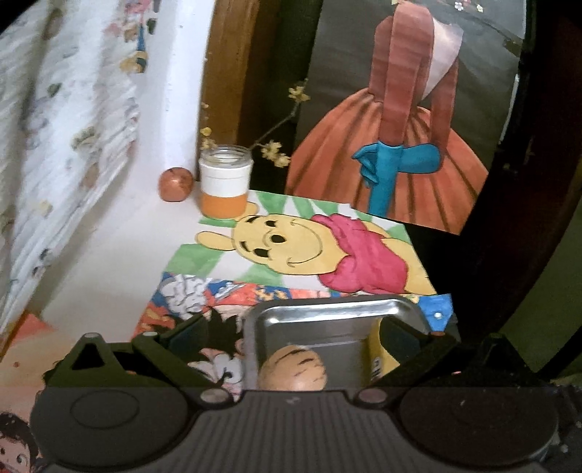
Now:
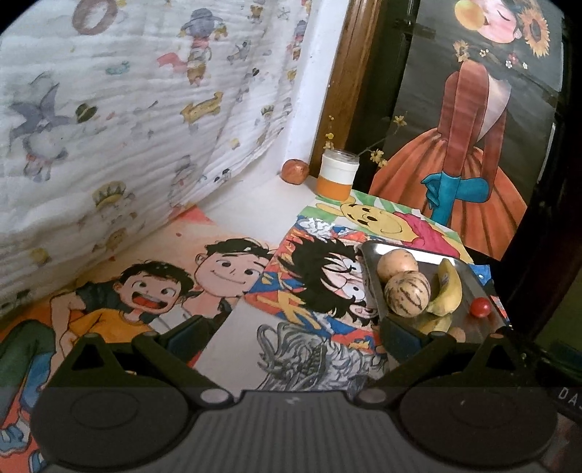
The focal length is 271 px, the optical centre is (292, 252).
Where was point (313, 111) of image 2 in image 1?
[189, 97]
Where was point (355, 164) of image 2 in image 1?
[246, 165]
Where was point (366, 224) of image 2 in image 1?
[267, 254]
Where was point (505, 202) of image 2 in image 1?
[461, 169]
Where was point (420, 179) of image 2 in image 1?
[351, 154]
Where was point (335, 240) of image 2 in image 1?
[209, 312]
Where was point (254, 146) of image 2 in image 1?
[79, 195]
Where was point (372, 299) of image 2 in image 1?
hidden
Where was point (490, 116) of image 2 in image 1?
[438, 68]
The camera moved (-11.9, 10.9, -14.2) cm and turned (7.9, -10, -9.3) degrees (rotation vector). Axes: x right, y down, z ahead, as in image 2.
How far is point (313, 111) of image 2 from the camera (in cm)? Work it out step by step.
Same point in image 1: (189, 97)
Lens distortion: too large to triangulate
Depth by eye ≈ 60.6 cm
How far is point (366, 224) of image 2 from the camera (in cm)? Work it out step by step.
Same point in image 1: (267, 254)
Lens distortion: small
With the camera's turn undone = (267, 254) rotated by (-7.9, 10, 9.3) degrees = (311, 291)
Disparity in y = 291 − 224 = 67 px
Pixels from centre = 291 − 252 = 39 px
Depth = (focal length × move down − pixels from centre × move ahead) ÷ disparity = (271 × 10.9 − 39 × (-14.2)) ÷ 67 = (2953.9 − (-553.8)) ÷ 67 = 3507.7 ÷ 67 = 52.4 cm
